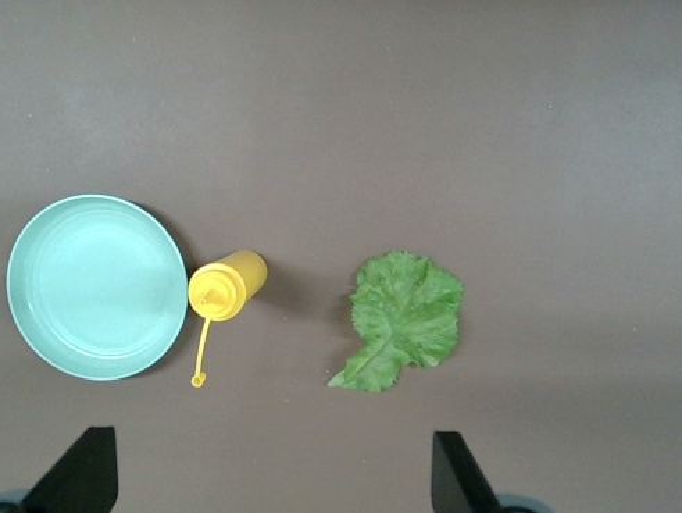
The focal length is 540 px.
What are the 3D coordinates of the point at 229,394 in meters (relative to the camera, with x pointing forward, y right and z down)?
(0.587, -0.122, 0.151)

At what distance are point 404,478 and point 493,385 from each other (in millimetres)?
141

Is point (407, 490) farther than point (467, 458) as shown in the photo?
Yes

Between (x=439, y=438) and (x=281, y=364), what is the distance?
45.7cm

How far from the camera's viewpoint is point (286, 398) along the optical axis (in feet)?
1.923

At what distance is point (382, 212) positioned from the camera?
1.840ft

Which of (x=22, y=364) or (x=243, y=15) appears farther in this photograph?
(x=22, y=364)

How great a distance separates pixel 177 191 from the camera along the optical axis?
564 mm

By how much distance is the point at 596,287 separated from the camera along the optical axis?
56.3cm

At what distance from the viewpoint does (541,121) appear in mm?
546

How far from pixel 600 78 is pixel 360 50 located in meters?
0.240

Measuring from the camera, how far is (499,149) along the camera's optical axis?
21.66 inches

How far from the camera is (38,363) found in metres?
0.589

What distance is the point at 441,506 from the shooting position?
0.138 metres

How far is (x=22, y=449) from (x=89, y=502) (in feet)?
1.919

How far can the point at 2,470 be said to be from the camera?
606 mm

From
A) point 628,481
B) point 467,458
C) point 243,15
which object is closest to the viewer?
point 467,458

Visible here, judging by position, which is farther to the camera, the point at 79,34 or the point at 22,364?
the point at 22,364

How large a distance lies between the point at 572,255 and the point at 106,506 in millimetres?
519

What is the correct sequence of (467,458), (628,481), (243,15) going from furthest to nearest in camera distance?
(628,481) > (243,15) > (467,458)

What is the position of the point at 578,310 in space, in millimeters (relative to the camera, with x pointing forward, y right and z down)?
(566, 244, 56)

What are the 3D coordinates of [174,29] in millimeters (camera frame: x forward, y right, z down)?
(545, -174, -236)

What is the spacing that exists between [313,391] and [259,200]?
21.3 cm
